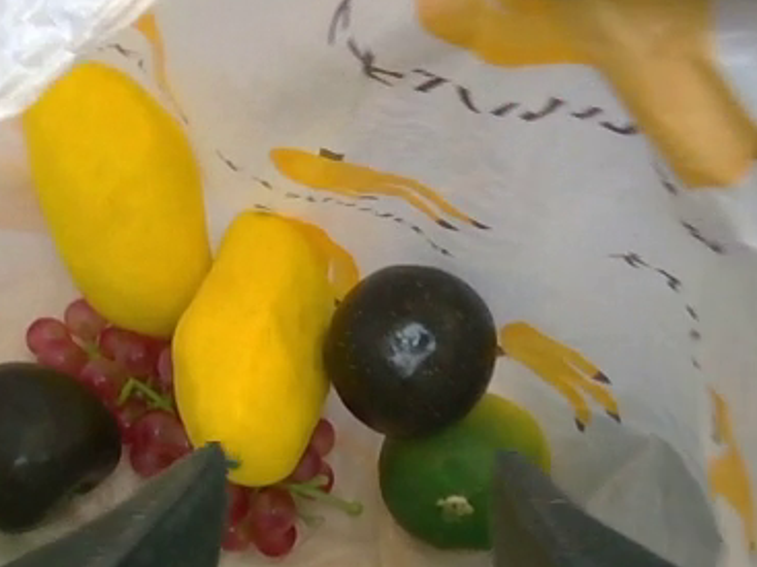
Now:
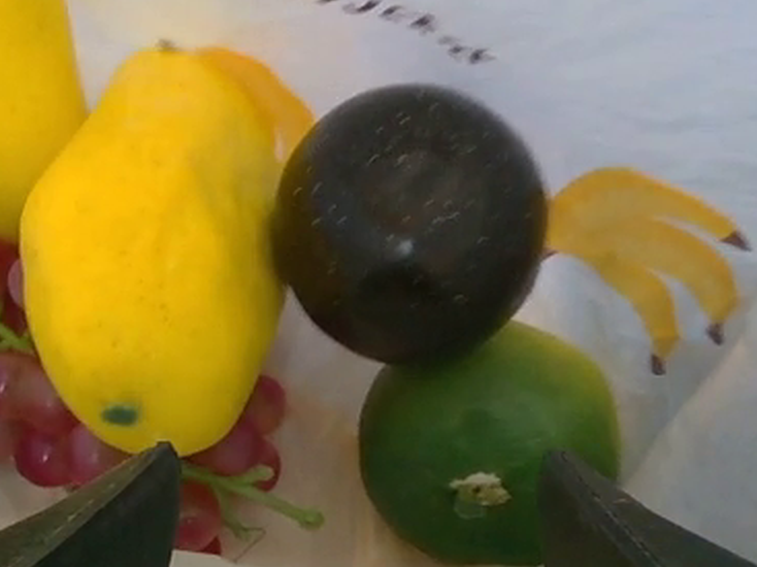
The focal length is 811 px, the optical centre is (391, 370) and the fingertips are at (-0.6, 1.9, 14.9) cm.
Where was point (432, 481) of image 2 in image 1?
[425, 500]
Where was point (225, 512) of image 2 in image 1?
[299, 508]
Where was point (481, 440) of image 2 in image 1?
[456, 475]
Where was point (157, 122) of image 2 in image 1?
[257, 280]
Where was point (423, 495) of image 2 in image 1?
[420, 509]
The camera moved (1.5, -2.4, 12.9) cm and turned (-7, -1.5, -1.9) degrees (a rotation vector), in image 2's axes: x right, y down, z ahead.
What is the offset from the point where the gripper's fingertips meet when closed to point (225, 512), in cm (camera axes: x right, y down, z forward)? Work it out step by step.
Match in image 1: (299, 508)
Lens distortion: small
Without the rotation = (299, 508) rotated by (7, 1.5, 1.9) degrees = (319, 405)
Shift in y = 405 - 512 = -107 px
Pixels from centre = 405 - 370 = 35 px
Depth = (focal length · move down - pixels from centre · move ahead) / shift = (811 · (-2.4) - 35 · 12.9) / (-107) = (-1946.4 - 451.5) / (-107) = -2397.9 / (-107) = 22.4 cm
Right of the camera = (x - centre x) · depth / focal length = (225 - 391) · 22.4 / 811 = -4.6 cm
Down from the camera = (y - centre y) · depth / focal length = (512 - 370) · 22.4 / 811 = 3.9 cm
From the fingertips = (right, down, depth) - fingertips = (-4.6, 3.9, 22.4) - (-0.6, 1.9, 14.9) = (-4.0, 2.0, 7.5) cm
Would the fingertips close on that exact spot? no
